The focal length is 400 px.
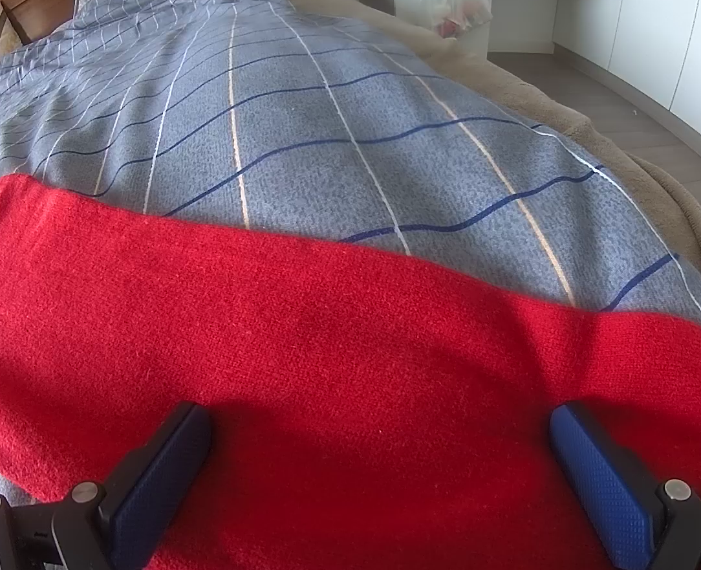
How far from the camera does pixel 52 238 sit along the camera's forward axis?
0.13 metres

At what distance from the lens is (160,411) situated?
9.6cm

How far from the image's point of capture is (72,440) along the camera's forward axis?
0.09 meters

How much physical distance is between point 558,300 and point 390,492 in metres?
0.07

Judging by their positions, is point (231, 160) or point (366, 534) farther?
point (231, 160)

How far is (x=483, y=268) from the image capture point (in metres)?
0.11

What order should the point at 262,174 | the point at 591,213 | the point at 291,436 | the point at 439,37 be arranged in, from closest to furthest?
the point at 291,436 → the point at 591,213 → the point at 262,174 → the point at 439,37

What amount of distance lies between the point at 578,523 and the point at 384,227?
0.325ft

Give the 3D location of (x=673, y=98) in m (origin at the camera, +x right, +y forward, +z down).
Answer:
(1.400, 1.171, -0.840)

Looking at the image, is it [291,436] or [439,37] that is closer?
[291,436]

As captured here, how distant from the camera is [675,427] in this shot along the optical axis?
0.07 m

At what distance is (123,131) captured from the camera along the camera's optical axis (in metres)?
0.21

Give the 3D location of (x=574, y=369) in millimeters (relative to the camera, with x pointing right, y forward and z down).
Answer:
(59, 92, 23)

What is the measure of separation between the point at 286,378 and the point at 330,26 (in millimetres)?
329

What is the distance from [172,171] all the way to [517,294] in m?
0.15

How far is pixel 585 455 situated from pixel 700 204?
1512mm

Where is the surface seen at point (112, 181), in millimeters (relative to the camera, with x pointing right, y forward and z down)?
(-126, 177, -54)

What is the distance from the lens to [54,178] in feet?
0.61

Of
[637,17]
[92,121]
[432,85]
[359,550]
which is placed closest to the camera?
[359,550]

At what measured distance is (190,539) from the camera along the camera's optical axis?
7.1 centimetres

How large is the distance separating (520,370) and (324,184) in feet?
0.29

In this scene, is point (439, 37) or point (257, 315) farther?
point (439, 37)

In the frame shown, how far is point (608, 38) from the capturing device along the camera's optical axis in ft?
4.53
